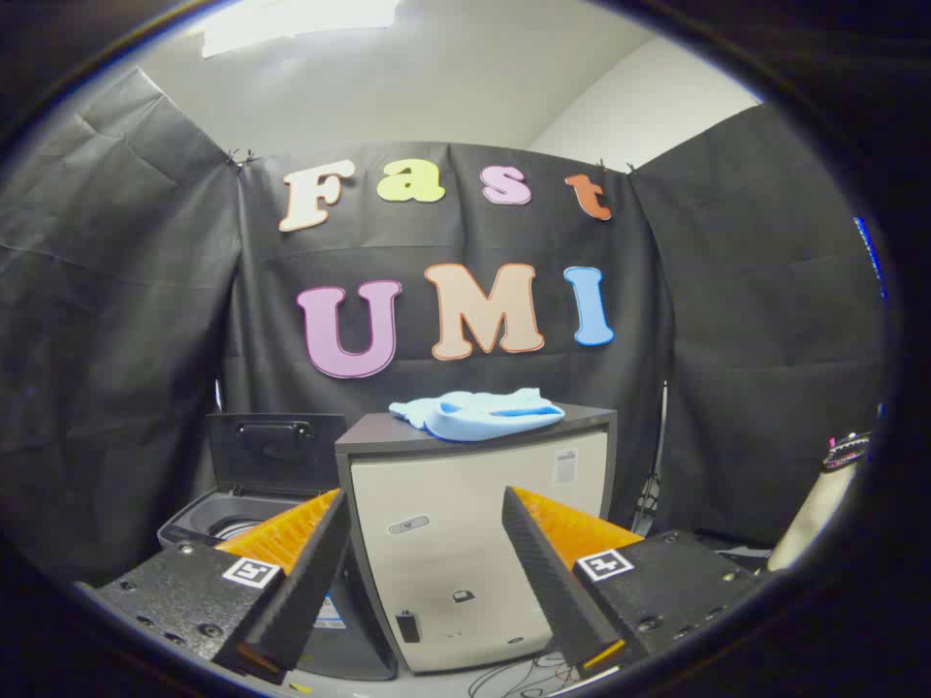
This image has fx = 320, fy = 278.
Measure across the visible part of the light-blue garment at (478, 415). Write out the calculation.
True span ≈ 22.2 cm
Edges: (404, 419), (564, 412)
Span in the image = sqrt((564 - 404)^2 + (419 - 412)^2) = 160 px
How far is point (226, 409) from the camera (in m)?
0.807
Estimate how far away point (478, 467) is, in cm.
36.0
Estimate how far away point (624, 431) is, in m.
0.936
